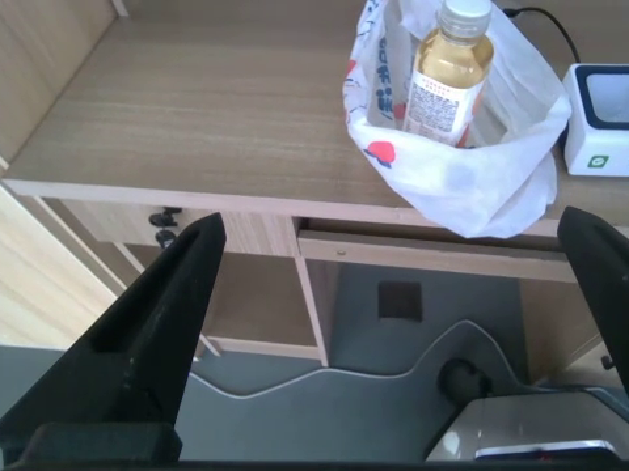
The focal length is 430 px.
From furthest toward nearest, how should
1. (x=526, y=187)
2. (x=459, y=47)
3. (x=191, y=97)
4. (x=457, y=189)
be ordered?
(x=191, y=97) → (x=526, y=187) → (x=457, y=189) → (x=459, y=47)

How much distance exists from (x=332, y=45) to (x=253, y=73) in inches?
4.87

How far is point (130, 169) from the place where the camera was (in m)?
0.509

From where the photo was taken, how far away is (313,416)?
102.4cm

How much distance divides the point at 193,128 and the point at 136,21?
27.2cm

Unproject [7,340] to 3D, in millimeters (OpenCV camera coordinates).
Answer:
(-753, 260, 1124)

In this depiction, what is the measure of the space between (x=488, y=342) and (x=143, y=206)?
0.900 m

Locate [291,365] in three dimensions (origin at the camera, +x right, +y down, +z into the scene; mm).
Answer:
(-56, 330, 1099)

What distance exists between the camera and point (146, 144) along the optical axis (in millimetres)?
531

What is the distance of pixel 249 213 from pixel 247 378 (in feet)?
2.270

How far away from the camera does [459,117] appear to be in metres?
0.393

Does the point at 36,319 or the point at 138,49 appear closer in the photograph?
the point at 138,49

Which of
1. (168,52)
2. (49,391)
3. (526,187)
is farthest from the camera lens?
(168,52)

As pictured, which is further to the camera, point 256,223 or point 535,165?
point 256,223

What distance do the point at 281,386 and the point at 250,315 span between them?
19.3cm

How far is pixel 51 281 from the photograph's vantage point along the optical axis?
755mm

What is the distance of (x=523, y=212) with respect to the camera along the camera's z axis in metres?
0.410

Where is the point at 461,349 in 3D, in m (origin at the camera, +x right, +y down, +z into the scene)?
(0.376, 0.293, 1.073)

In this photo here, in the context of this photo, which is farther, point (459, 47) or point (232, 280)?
point (232, 280)

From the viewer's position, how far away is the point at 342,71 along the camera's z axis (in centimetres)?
58.9

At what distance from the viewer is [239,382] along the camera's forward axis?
1.090m

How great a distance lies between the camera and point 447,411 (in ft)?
3.271

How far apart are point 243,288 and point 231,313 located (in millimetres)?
68
